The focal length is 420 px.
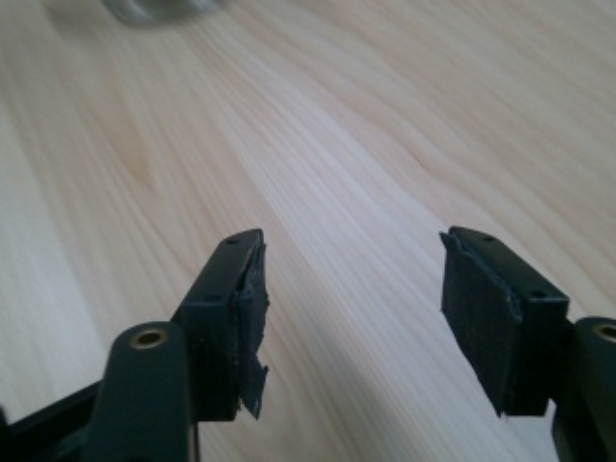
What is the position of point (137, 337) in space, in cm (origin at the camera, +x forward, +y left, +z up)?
(6.7, 2.7, -1.7)

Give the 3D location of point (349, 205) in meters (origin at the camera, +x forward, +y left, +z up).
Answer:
(0.178, -0.018, 0.011)

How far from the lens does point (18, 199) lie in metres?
0.177

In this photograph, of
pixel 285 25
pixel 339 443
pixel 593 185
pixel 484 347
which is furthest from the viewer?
pixel 285 25

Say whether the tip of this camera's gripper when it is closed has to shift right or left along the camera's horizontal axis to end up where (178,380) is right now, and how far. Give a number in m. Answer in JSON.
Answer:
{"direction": "left", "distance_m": 0.030}

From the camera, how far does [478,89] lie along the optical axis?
218 mm

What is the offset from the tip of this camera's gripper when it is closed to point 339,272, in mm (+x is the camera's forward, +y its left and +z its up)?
(49, 0, -9)

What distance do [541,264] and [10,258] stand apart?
0.681 feet

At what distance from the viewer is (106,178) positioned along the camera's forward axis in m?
0.183

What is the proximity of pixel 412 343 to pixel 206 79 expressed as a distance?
0.541ft

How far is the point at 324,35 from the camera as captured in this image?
0.240 m

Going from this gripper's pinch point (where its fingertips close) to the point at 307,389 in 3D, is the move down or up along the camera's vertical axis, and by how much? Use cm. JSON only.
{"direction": "down", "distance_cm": 4.6}

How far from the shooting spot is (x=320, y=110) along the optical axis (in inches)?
8.17

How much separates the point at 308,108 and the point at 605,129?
150mm

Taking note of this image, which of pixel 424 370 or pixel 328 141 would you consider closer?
pixel 424 370

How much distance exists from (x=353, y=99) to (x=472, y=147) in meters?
0.064

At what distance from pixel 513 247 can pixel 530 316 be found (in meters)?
0.112

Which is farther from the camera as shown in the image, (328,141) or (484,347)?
(328,141)

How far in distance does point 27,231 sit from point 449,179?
177 millimetres

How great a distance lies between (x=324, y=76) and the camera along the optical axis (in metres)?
0.221

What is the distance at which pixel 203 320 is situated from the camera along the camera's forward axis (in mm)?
70

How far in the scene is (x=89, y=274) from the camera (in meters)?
0.159

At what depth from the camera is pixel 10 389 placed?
0.137m

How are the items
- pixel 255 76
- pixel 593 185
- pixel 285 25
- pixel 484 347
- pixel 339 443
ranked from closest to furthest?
pixel 484 347 → pixel 339 443 → pixel 593 185 → pixel 255 76 → pixel 285 25

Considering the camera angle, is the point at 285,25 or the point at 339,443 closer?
the point at 339,443

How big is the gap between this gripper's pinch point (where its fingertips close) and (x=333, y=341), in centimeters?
4.7

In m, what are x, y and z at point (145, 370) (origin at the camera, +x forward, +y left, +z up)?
(0.060, 0.023, -0.020)
